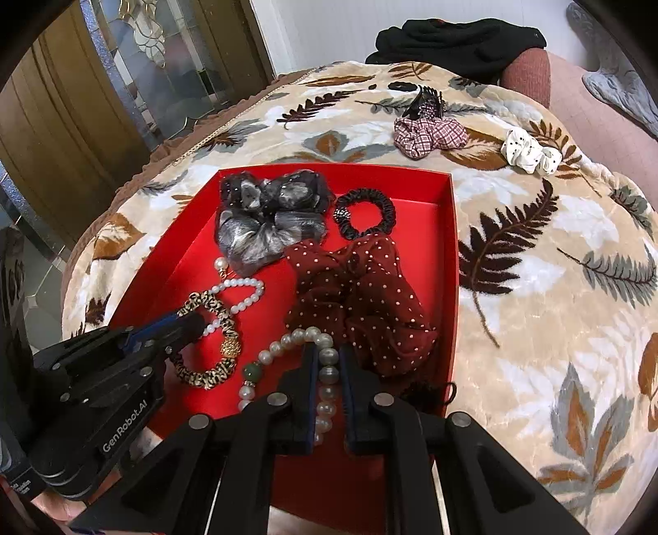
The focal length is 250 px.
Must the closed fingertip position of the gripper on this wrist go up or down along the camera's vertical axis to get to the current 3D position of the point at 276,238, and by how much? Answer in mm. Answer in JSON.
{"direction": "up", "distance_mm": 69}

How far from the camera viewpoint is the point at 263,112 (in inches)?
15.51

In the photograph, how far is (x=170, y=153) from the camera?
0.394m

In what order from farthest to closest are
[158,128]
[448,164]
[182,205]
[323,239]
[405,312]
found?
[158,128], [182,205], [448,164], [323,239], [405,312]

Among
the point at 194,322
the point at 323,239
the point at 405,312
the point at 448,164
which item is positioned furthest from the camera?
the point at 448,164

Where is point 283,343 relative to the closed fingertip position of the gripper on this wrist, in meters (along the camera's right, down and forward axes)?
(-0.023, -0.004, 0.004)

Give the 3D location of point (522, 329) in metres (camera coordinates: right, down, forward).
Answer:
(0.136, 0.031, 0.132)

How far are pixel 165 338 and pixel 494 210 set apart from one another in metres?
0.277

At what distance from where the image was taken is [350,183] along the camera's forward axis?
0.686 ft

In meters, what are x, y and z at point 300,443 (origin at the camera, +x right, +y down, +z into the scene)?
(-0.007, 0.045, 0.062)

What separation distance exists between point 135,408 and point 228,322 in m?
0.090

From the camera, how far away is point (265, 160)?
0.285 m

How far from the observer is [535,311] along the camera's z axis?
0.443 feet

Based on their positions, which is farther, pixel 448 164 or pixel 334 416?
pixel 448 164

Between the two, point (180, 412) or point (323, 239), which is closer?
point (180, 412)

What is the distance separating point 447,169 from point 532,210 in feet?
0.340

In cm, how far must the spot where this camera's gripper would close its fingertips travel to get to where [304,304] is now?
2.9

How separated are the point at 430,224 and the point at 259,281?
14.1 centimetres

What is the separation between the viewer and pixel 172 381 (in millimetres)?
149

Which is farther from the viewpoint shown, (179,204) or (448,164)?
(179,204)

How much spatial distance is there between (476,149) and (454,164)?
0.071m

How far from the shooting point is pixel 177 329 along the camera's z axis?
5.35 inches

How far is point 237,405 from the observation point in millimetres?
126

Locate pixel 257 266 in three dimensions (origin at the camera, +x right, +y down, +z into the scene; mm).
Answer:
(-49, -13, 180)

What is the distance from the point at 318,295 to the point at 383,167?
0.127 meters

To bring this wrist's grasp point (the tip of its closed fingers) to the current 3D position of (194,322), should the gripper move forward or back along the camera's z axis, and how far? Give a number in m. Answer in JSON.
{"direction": "forward", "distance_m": 0.021}

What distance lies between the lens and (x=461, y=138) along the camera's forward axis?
22.3 cm
